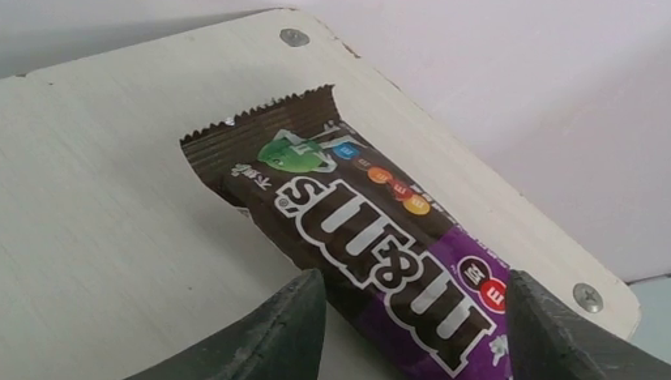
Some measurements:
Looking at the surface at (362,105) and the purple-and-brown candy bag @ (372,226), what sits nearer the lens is the purple-and-brown candy bag @ (372,226).
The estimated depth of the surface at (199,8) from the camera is 25.0 cm.
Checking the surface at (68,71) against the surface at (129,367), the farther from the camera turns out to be the surface at (68,71).
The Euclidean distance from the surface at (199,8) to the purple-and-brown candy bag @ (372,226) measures 14.2 cm.
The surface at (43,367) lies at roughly 13.7 cm from the camera.
